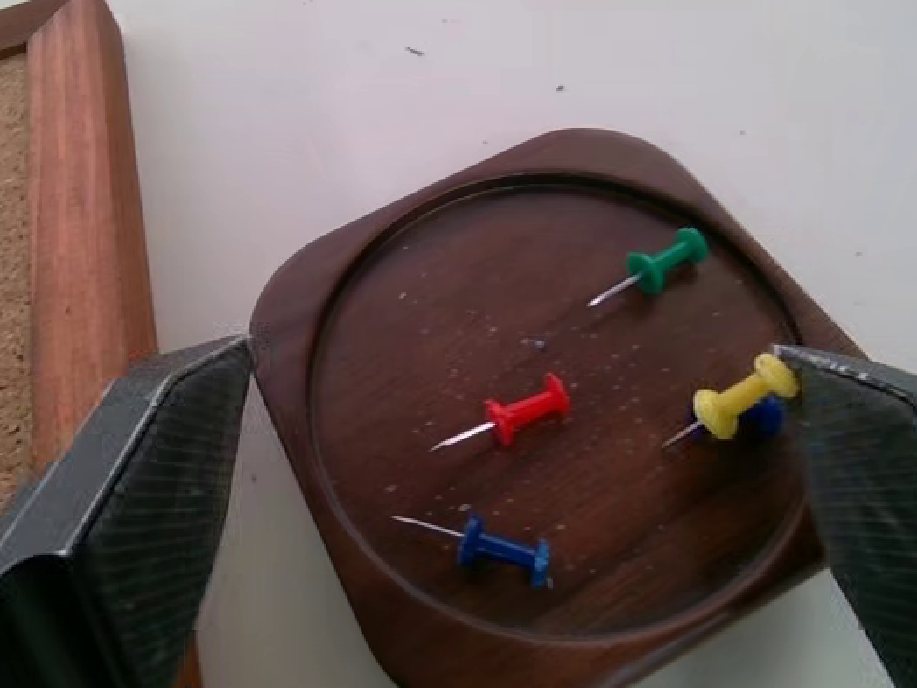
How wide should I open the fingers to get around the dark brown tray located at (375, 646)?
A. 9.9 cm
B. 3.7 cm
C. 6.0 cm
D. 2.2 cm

A.

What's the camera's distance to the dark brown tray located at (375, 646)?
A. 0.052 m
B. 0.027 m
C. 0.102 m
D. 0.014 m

C.

